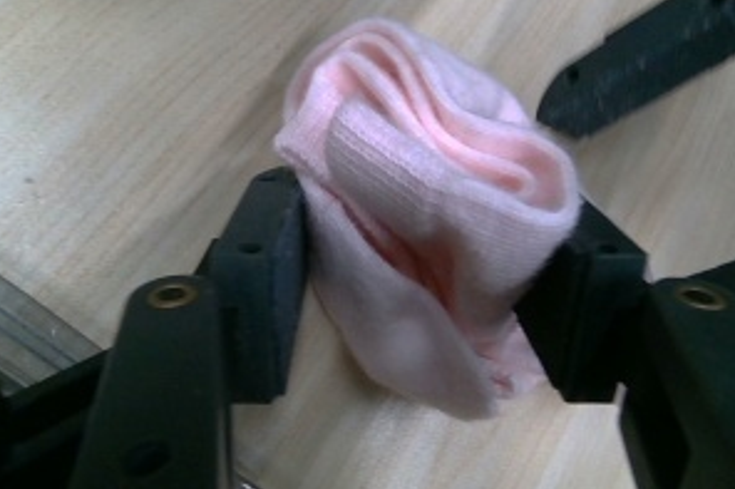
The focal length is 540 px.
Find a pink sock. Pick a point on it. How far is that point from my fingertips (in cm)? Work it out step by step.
Where the fingertips would meet: pixel (415, 220), depth ≈ 11.2 cm
Pink sock: pixel (438, 179), depth ≈ 7.5 cm
Ahead = object depth - fingertip depth = 7.5 - 11.2 = -3.7 cm
Right of the fingertips ≈ 0.0 cm
Down from the fingertips ≈ -0.6 cm
Straight-line distance = √(ahead² + right² + down²) = √((-3.7)² + 0.0² + (-0.6)²) = 3.7 cm
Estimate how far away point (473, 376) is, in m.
0.09
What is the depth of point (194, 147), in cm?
10.6
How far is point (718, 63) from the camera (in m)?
0.10
